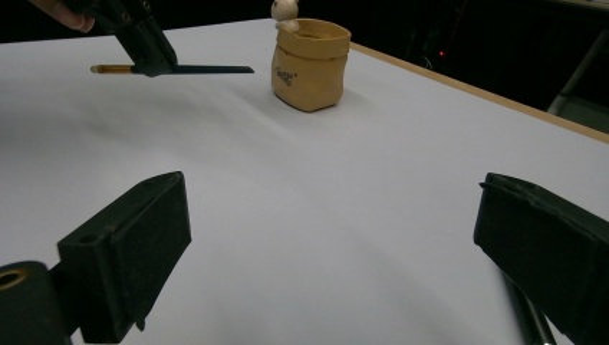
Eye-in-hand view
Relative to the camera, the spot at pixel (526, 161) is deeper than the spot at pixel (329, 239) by 0.10 m.
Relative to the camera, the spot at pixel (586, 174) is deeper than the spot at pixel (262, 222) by 0.08 m.
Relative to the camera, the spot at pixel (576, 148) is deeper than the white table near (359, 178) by 0.07 m.
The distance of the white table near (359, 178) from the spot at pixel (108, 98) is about 0.27 m.
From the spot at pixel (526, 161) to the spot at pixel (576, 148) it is 0.08 m.
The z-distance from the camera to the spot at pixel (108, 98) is 0.32 m.
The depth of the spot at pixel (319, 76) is 0.31 m.
